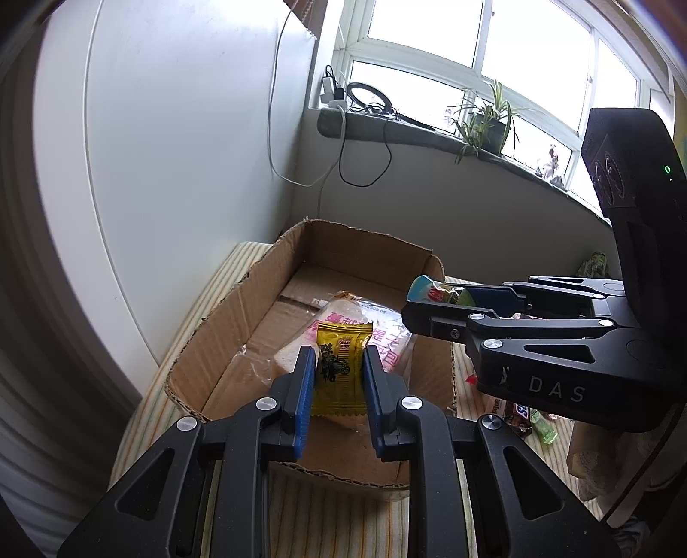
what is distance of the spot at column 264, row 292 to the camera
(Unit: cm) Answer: 24.9 centimetres
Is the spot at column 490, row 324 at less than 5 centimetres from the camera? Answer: no
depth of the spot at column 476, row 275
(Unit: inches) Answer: 31.3 inches
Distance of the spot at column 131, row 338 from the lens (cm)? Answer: 15.1 centimetres
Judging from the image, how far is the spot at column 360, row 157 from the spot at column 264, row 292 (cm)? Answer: 52.6 centimetres
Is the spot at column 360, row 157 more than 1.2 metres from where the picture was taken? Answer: no
